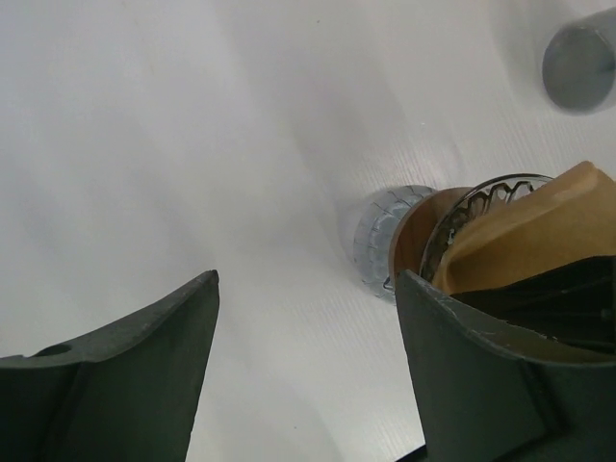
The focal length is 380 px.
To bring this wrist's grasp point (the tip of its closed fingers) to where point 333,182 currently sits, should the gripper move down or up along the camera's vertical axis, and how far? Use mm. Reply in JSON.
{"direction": "up", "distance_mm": 58}

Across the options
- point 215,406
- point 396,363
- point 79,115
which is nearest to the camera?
point 79,115

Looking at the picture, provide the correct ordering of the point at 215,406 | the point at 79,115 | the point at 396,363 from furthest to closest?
the point at 396,363 > the point at 215,406 > the point at 79,115

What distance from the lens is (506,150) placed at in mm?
359

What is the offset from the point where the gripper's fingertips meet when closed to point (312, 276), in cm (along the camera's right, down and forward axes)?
(0.5, 2.7, 18.8)

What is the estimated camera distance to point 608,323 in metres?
0.139

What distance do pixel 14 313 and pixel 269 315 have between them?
208mm

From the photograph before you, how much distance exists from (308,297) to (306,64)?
0.207m

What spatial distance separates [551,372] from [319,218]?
0.937 ft

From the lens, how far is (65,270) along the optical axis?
30.6 centimetres

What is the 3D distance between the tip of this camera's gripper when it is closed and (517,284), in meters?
0.108

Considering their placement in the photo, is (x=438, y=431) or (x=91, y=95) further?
(x=91, y=95)

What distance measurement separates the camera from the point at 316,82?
329 mm

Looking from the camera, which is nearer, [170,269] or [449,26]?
[170,269]

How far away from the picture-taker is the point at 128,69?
306 millimetres

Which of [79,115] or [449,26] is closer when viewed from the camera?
[79,115]

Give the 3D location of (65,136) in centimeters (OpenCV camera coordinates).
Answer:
(-19.7, -7.4, 30.1)

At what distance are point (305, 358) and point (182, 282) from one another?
0.130 metres

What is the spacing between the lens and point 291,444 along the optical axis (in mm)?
343

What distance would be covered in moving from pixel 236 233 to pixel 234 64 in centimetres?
14.4

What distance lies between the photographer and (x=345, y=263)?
1.118 ft

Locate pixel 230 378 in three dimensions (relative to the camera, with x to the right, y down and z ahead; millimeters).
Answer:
(-70, 135, 331)

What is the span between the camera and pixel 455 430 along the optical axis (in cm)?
8.8

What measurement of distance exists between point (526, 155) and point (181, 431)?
0.382m

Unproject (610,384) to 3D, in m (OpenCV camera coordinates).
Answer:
(0.037, 0.019, 0.044)

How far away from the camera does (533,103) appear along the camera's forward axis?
1.182 feet

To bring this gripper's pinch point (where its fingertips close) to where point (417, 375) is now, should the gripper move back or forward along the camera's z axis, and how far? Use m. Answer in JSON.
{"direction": "back", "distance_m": 0.031}
